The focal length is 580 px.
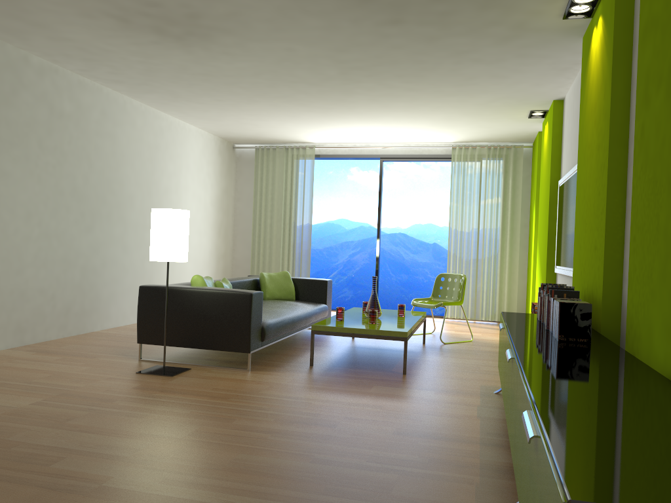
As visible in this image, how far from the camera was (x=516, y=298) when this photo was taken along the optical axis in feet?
27.5

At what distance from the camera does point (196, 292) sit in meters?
4.67

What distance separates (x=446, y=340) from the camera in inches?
261

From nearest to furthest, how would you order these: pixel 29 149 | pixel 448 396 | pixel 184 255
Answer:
1. pixel 448 396
2. pixel 184 255
3. pixel 29 149

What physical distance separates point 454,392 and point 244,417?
160 centimetres

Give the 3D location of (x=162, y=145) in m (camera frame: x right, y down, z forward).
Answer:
(-2.20, -1.35, 7.39)

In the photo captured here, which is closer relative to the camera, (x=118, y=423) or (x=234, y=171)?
(x=118, y=423)

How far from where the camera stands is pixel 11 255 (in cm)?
509

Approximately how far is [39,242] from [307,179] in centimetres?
454

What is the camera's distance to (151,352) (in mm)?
5188

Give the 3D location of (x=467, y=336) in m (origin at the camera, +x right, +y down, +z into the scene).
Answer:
(1.58, 1.02, 6.96)

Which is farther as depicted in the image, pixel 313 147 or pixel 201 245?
pixel 313 147

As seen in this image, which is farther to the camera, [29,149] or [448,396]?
[29,149]

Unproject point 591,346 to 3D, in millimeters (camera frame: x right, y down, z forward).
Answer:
(1223, 453, 2777)

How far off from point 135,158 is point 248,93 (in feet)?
5.36

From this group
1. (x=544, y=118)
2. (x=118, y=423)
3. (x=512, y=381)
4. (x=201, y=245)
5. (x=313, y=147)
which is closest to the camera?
(x=512, y=381)

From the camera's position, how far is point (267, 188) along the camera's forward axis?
9.37m

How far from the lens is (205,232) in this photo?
864 cm

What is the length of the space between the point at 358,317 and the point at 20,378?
2.83m

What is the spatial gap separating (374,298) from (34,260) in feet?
10.4

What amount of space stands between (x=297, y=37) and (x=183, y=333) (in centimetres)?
252

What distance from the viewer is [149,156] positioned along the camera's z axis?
713cm

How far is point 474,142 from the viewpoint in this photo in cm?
854
